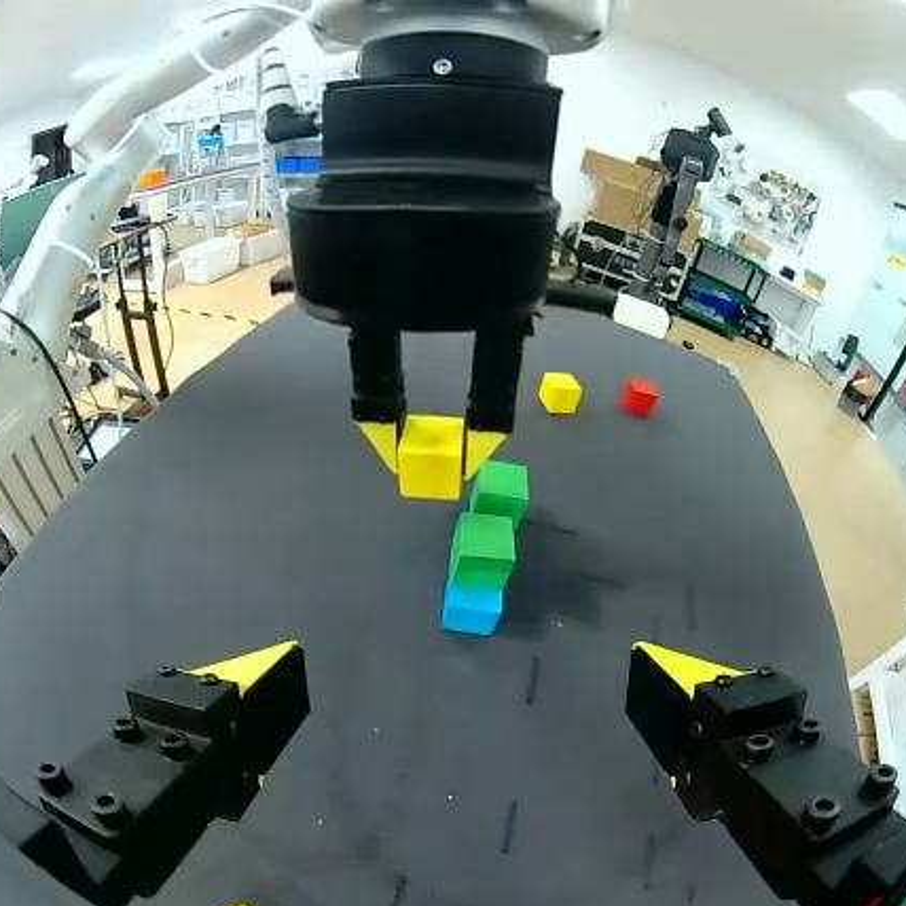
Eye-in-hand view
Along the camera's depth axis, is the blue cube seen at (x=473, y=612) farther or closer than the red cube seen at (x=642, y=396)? closer
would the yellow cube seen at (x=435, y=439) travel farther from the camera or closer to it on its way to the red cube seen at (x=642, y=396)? farther
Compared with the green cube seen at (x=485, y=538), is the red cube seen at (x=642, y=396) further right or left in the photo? right
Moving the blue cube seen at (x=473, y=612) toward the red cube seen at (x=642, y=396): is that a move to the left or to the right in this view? right
